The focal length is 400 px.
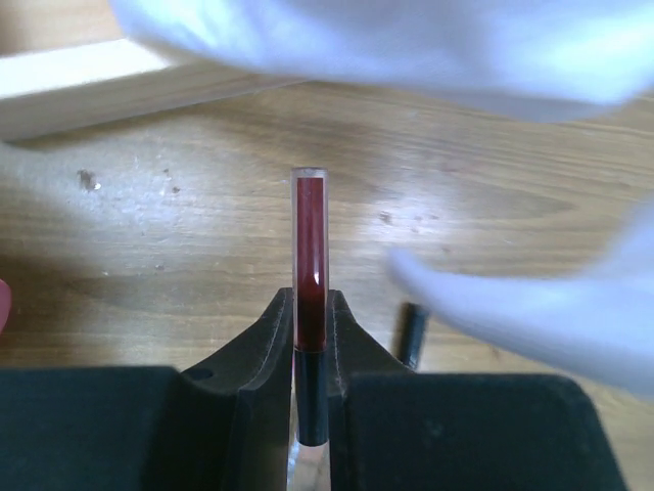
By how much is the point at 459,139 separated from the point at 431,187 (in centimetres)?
3.7

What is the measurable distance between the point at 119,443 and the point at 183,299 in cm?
20.1

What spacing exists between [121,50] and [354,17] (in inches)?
4.76

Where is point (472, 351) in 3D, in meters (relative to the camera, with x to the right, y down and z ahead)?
(0.095, 0.067, 0.265)

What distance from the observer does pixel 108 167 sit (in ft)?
0.692

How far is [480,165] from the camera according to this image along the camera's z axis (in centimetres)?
26.3

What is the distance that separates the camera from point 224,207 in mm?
225

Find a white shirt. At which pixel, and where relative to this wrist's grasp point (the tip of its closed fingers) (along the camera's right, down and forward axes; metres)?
(409, 52), offset (0.024, -0.062, -0.061)

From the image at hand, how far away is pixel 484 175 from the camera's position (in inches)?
10.38

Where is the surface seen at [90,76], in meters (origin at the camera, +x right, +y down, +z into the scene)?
(-0.098, -0.071, 0.161)

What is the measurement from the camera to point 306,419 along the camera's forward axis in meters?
0.135

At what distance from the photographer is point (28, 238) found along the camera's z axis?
0.203 m

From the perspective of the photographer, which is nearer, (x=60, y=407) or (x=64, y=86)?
(x=60, y=407)

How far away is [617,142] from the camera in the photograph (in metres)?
0.289

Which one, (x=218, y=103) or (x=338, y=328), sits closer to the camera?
(x=338, y=328)

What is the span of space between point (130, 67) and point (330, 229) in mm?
129

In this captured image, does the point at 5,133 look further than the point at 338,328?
Yes

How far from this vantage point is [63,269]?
207mm
